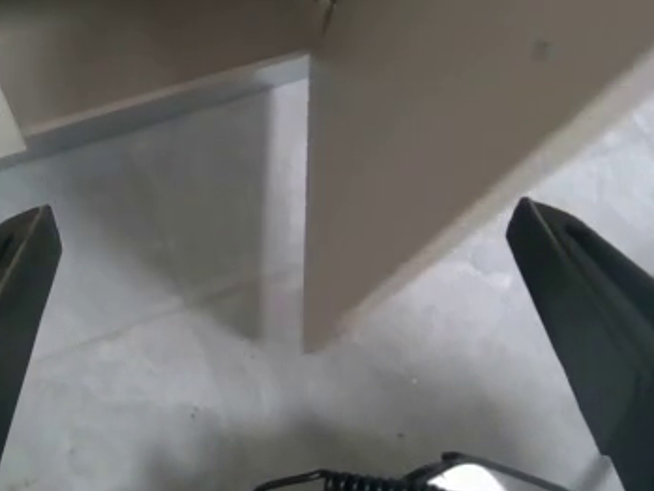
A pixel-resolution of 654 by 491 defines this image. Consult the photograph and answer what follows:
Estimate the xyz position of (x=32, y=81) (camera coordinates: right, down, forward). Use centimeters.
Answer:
(-33.8, -18.9, 64.8)

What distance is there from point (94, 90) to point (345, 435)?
1.752ft

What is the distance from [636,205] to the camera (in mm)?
1001

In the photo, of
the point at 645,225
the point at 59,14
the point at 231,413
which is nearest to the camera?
the point at 59,14

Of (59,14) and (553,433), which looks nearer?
(59,14)

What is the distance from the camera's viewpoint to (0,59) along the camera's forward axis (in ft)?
2.060

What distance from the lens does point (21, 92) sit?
650mm

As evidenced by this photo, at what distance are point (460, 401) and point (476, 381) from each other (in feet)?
0.126

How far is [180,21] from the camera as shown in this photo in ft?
2.351

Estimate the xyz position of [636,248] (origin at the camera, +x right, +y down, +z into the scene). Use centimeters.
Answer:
(46.1, 0.5, 97.2)

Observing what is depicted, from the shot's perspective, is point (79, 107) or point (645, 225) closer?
point (79, 107)

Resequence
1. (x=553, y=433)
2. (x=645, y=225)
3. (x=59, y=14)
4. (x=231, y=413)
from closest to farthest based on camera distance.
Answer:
(x=59, y=14)
(x=231, y=413)
(x=553, y=433)
(x=645, y=225)

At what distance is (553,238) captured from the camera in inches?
4.37

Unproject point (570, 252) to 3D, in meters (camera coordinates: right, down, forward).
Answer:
(0.041, 0.001, 0.108)

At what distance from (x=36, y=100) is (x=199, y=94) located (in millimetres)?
211

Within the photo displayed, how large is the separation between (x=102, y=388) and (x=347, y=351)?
1.061 feet

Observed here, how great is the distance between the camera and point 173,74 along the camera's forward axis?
0.723 metres

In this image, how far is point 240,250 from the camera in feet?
2.679

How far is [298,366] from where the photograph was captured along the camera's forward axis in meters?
0.790

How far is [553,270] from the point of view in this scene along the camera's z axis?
4.32 inches

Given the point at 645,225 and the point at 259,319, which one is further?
the point at 645,225

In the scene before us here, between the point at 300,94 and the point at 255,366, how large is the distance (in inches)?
16.11

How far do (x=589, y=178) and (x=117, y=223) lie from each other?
717 millimetres
